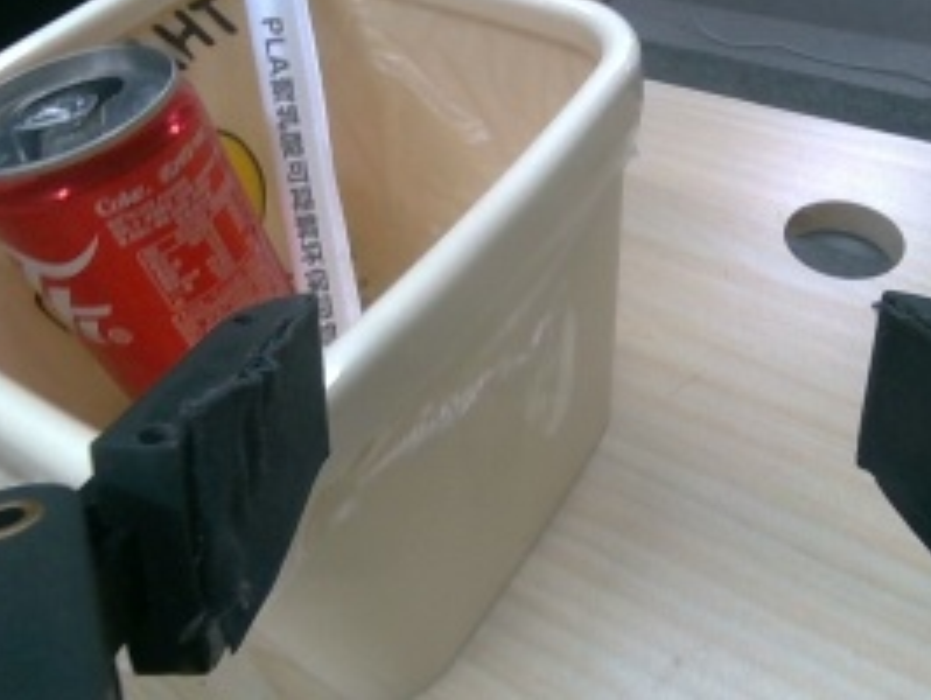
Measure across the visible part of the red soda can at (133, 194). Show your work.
Real size ≈ 5.1 cm
Endpoints: (25, 270), (214, 138)
Size in pixels = sqrt((214 - 25)^2 + (270 - 138)^2) = 231 px
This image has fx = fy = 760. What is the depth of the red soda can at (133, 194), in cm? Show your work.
Distance = focal length * real size / size in pixels = 760 * 5.1 / 231 = 16.8 cm
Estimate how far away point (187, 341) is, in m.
0.191
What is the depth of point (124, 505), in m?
0.063
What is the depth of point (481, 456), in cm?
18.3
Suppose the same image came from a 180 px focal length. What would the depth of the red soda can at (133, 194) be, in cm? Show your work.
Distance = focal length * real size / size in pixels = 180 * 5.1 / 231 = 4.0 cm
